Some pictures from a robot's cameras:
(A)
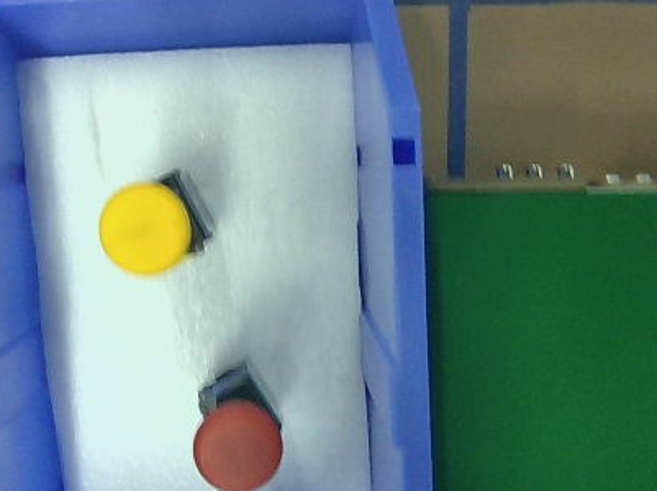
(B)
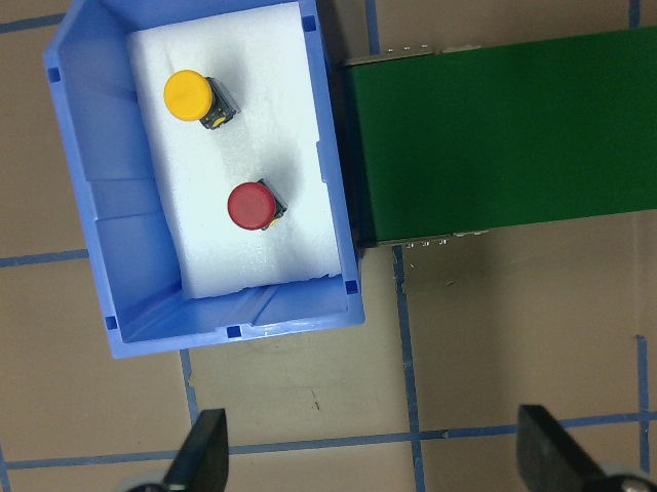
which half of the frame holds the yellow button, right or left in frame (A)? left
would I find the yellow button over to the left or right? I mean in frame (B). left
